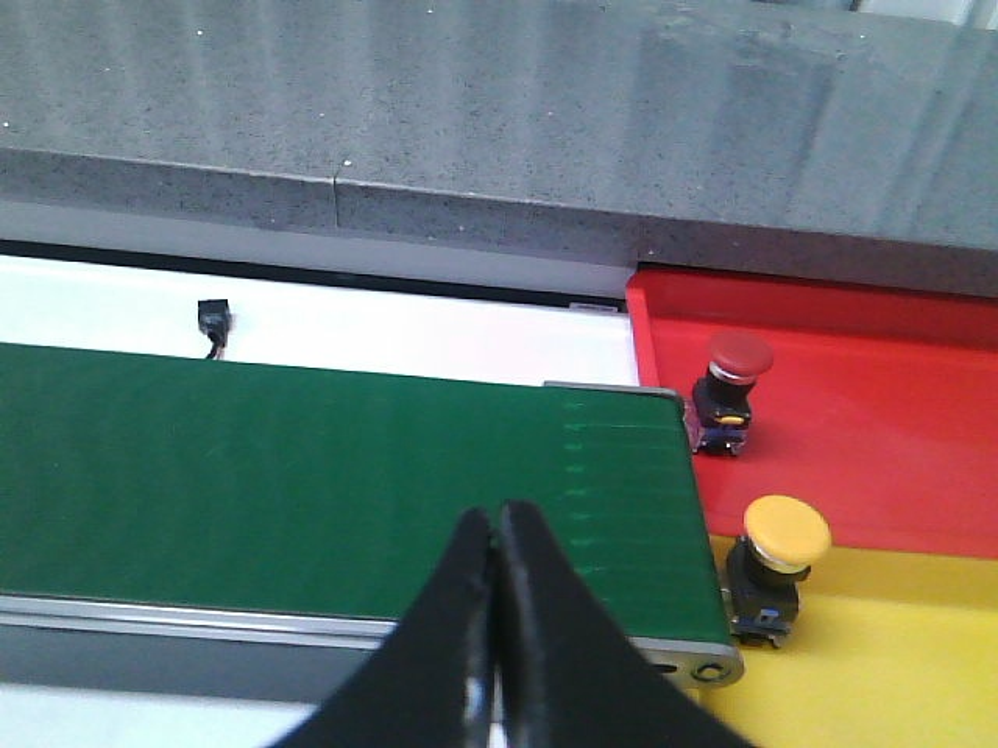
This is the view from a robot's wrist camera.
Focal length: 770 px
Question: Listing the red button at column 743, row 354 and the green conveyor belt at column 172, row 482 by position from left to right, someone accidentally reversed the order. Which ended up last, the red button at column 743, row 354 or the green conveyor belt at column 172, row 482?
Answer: the green conveyor belt

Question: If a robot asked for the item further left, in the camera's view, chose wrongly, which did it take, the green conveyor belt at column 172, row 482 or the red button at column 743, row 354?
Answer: the red button

